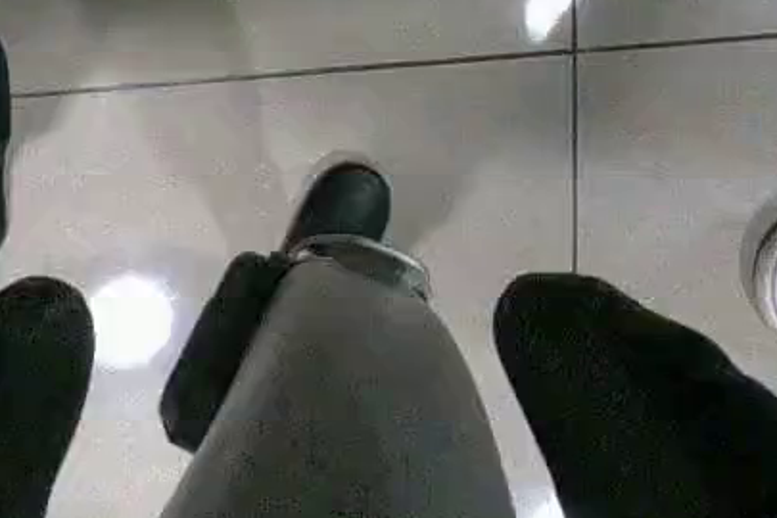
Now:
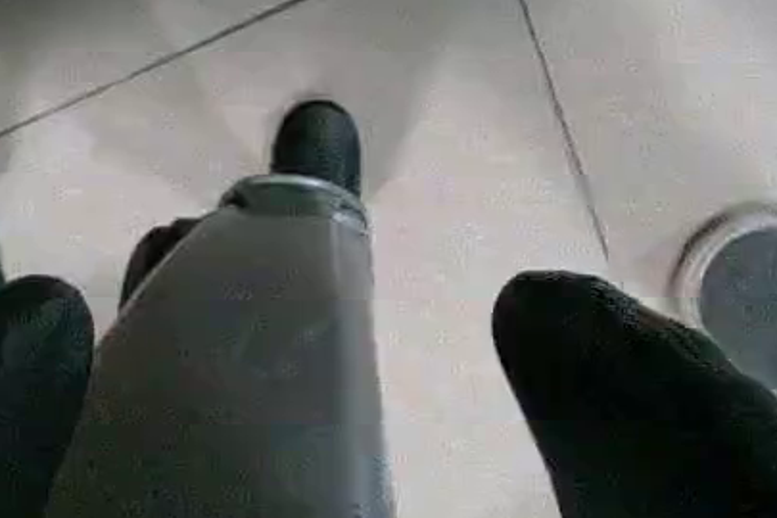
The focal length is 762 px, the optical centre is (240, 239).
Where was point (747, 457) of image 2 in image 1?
on the gripper
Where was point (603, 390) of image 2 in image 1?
on the gripper
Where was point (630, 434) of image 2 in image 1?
on the gripper
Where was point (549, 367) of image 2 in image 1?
on the gripper
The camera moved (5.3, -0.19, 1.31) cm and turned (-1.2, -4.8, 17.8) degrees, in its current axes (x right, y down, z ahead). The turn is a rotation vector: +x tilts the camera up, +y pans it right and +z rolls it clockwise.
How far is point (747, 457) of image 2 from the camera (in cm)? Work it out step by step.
In image 1: it moves with the camera, so can't triangulate
Depth ≈ 6.6 cm
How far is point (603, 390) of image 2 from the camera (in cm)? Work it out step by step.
In image 1: it moves with the camera, so can't triangulate
Depth ≈ 8.1 cm
